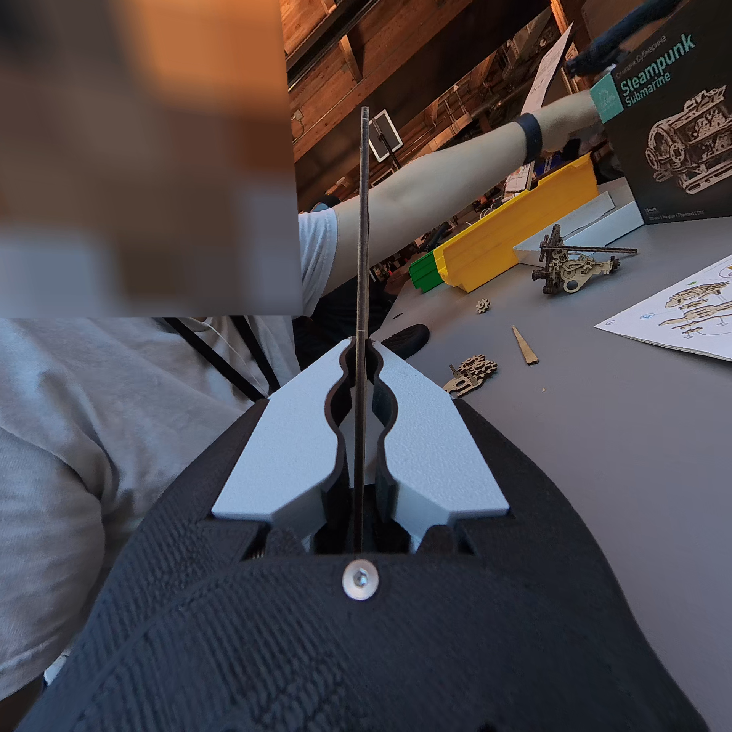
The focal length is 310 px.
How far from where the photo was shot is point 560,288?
36.8 cm

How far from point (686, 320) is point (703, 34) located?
0.716ft

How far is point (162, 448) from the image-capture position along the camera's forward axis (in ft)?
0.895

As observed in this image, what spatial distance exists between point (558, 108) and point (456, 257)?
0.795ft

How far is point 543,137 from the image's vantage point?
0.427m

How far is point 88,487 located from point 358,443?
9.50 inches

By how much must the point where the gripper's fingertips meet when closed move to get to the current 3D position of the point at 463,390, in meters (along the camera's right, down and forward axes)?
(0.094, 0.037, 0.141)

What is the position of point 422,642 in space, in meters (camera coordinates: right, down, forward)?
(0.008, 0.039, 0.043)

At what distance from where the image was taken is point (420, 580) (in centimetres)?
5.0

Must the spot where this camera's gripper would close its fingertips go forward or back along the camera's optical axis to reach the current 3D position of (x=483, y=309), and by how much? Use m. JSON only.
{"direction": "forward", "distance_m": 0.304}

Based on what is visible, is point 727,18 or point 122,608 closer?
point 122,608

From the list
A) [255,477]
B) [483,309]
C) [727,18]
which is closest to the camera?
[255,477]

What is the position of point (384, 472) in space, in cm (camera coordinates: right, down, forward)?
(0.4, 2.5, 7.2)

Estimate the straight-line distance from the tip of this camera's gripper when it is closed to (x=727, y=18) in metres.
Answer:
0.335

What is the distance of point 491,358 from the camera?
0.317 meters

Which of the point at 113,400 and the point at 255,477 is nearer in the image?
the point at 255,477

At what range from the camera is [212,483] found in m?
0.070

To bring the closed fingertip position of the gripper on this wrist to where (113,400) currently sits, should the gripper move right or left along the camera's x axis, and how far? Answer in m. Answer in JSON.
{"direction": "left", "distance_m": 0.212}

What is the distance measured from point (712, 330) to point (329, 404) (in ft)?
0.734

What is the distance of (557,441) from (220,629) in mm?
188

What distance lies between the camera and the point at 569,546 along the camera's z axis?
5.8 cm

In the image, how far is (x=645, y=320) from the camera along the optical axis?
22.4 cm

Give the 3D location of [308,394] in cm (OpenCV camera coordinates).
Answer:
(-1.8, 0.9, 9.7)

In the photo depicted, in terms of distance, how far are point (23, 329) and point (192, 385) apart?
12.6 centimetres

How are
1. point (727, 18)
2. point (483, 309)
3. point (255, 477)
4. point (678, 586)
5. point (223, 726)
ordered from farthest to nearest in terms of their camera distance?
point (483, 309)
point (727, 18)
point (678, 586)
point (255, 477)
point (223, 726)

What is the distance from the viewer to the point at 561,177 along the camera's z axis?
529 millimetres
